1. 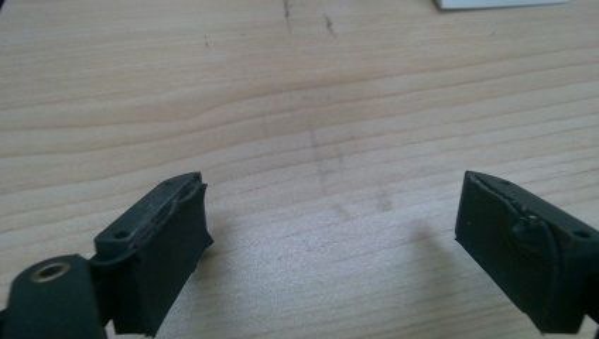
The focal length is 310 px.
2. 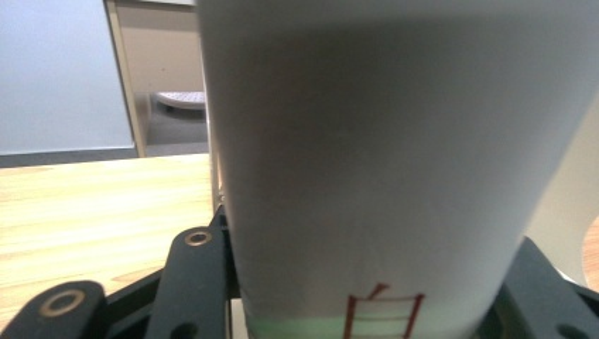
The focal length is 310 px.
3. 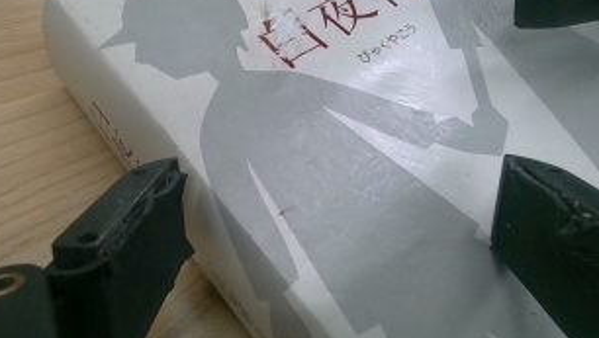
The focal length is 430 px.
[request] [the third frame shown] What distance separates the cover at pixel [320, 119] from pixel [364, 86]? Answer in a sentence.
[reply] In the real scene, the cover at pixel [320, 119] and pixel [364, 86] are separated by 0.020m, point to point.
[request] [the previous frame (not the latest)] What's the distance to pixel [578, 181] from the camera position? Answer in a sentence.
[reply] The depth of pixel [578, 181] is 0.263m.
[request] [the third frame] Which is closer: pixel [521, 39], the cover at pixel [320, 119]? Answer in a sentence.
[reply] From the camera's viewpoint, the closer of pixel [521, 39] and the cover at pixel [320, 119] is the cover at pixel [320, 119].
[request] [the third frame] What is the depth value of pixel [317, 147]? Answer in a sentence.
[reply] Pixel [317, 147] is at a depth of 0.104m.
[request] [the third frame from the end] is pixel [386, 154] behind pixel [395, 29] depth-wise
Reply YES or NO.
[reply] NO
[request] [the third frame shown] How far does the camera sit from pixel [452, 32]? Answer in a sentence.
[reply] Pixel [452, 32] lies at roughly 0.138m from the camera.
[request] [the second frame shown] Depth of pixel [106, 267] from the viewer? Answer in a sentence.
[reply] The distance between the lens and pixel [106, 267] is 0.239m.
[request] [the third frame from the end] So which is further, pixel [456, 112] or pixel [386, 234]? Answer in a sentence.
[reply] As for pixel [456, 112] and pixel [386, 234], the farther away is pixel [456, 112].
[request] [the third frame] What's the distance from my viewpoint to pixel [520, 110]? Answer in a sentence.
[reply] From the lens, pixel [520, 110] is about 0.123m away.
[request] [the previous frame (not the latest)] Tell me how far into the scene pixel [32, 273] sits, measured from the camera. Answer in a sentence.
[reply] Looking through the camera, pixel [32, 273] is about 0.227m away.
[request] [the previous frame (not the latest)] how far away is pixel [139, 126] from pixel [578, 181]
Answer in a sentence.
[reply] Measured in 3D, the distance from pixel [578, 181] to pixel [139, 126] is 1.468m.
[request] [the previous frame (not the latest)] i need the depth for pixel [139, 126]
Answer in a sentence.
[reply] The range from the camera to pixel [139, 126] is 1.359m.
